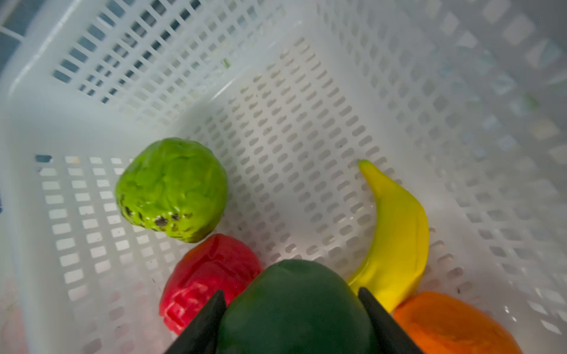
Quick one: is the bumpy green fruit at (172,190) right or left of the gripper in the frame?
left

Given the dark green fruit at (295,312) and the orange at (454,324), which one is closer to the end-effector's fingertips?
the dark green fruit

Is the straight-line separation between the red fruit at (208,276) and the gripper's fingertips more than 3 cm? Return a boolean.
true

